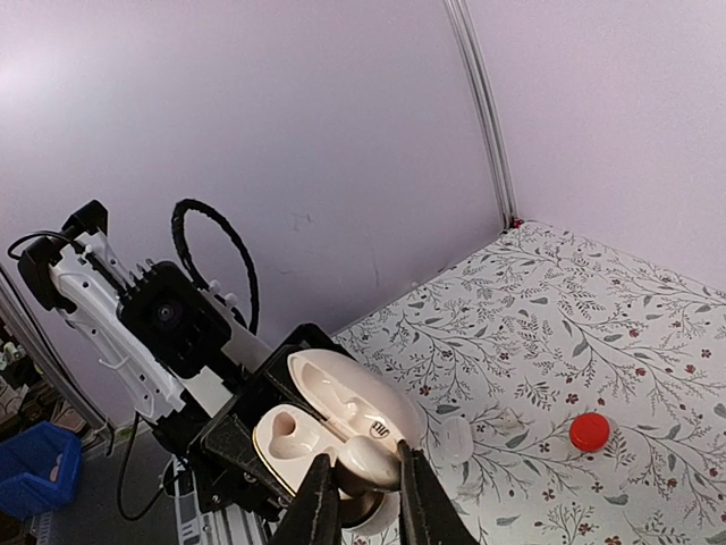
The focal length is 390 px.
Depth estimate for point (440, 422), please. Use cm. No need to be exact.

48 centimetres

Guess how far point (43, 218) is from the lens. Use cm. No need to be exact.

50 centimetres

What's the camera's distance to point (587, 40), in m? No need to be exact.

0.47 metres

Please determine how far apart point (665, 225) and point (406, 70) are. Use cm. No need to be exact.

55 centimetres

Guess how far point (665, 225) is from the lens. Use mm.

503 millimetres

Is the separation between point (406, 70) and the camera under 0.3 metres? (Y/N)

N

